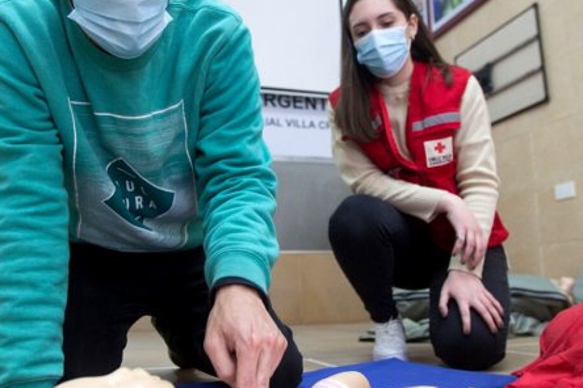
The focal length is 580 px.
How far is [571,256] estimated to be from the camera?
9.58ft

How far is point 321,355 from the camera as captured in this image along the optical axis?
1.74m

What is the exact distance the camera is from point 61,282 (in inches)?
31.7

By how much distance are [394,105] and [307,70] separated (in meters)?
3.30

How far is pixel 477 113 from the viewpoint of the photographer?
1553mm

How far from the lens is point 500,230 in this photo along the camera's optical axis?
156 cm

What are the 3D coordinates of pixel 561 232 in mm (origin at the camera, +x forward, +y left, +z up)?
(2986, -1365, -198)

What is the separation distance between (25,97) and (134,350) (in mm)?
1382

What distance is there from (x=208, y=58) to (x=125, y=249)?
405 mm

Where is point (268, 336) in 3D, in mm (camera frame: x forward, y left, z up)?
(618, 25, -153)

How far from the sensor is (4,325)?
2.35ft

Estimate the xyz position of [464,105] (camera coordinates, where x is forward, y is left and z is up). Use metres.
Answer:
(1.55, -0.45, 0.23)

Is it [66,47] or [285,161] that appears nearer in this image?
[66,47]

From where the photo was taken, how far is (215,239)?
0.77 metres

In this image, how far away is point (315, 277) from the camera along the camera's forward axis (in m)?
3.24

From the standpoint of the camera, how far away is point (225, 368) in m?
0.63

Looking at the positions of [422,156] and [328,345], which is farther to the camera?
[328,345]

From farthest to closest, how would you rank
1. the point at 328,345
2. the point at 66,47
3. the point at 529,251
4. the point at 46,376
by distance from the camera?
the point at 529,251, the point at 328,345, the point at 66,47, the point at 46,376

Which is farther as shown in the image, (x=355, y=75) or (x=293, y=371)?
(x=355, y=75)

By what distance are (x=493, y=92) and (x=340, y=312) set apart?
1.59 meters

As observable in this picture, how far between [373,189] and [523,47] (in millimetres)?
2165

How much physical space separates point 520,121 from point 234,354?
3015 millimetres

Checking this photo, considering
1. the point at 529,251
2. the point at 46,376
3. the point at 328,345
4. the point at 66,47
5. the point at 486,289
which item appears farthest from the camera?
the point at 529,251
